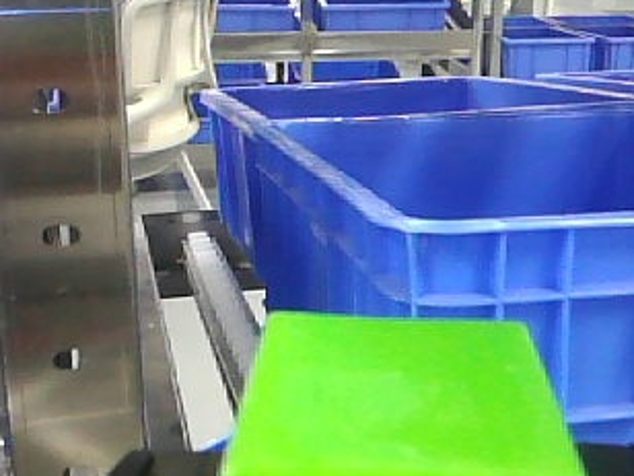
Straight-line distance, the point at column 544, row 343 to the green block located at column 400, row 458: 298 millimeters.
The segment joining the point at column 134, row 338 and the point at column 620, row 256 has a length of 178 millimeters.
Measured point to point, the point at column 106, row 124 and the point at column 361, row 281 are 129 millimeters apart.
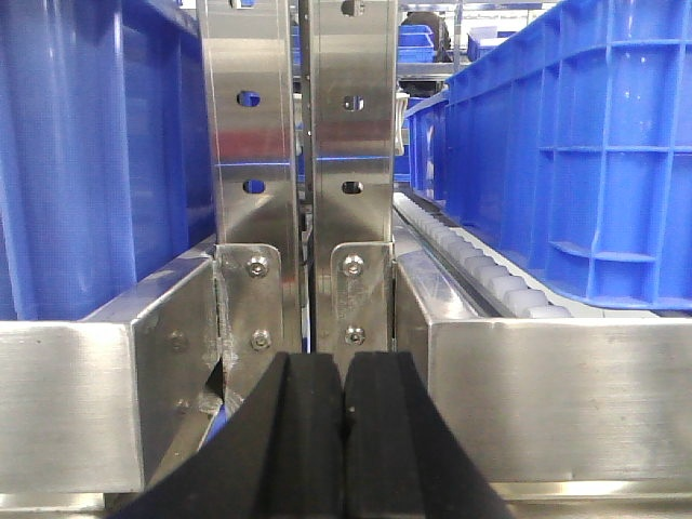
Straight-line distance, the point at column 391, row 106 to the twin perforated uprights located at column 265, row 130: 72 millimeters.
The segment joining the point at column 282, row 425 and the point at column 97, row 98 has a length of 220 millimeters.
Measured point to point, the point at column 157, row 217 and the point at column 608, row 252 are 254 millimeters apart.
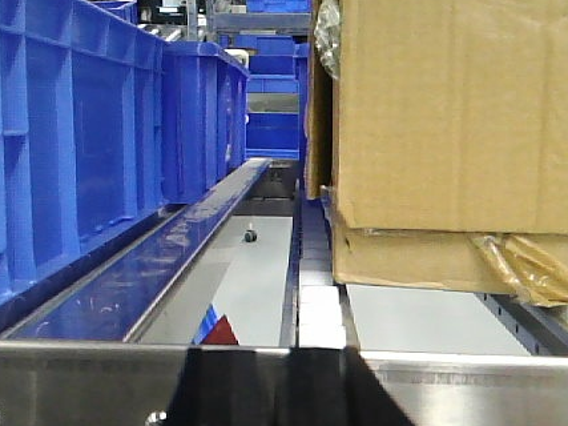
Straight-line distance, the point at column 409, row 397 to the cardboard box located at column 511, row 92: 201 millimeters.
The segment joining the point at column 358, row 159 and the point at column 389, row 217 has a length of 38 millimeters.
Measured point to point, the point at column 552, row 211 and the point at column 386, row 237 are 92 millimeters apart.
